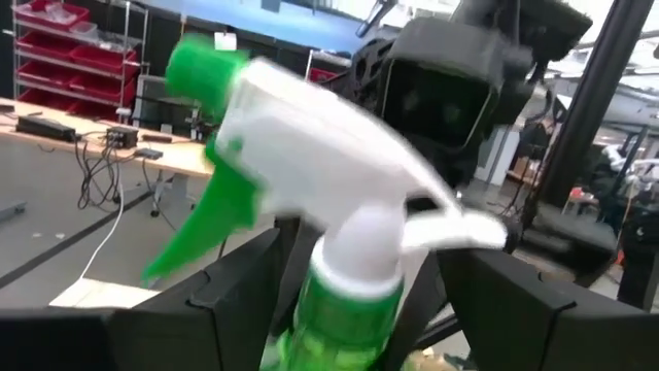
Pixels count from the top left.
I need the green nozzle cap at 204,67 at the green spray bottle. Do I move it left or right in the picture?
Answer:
Right.
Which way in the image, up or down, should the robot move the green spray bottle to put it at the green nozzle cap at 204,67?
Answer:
Up.
